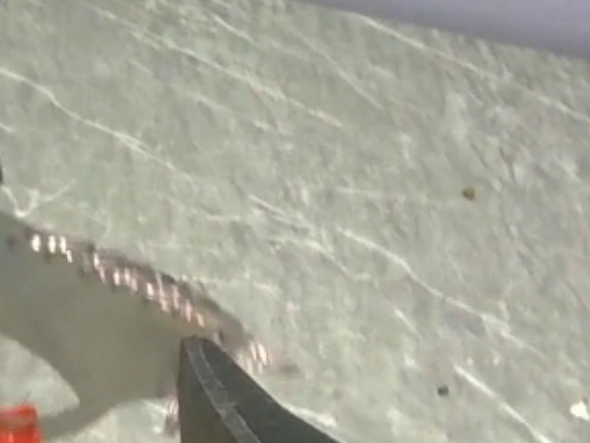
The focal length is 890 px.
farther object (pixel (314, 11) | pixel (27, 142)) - pixel (314, 11)
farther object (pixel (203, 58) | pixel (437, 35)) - pixel (437, 35)
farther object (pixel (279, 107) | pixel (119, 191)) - pixel (279, 107)
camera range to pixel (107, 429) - 41.3 cm
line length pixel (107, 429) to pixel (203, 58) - 29.6 cm
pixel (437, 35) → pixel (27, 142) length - 34.8 cm
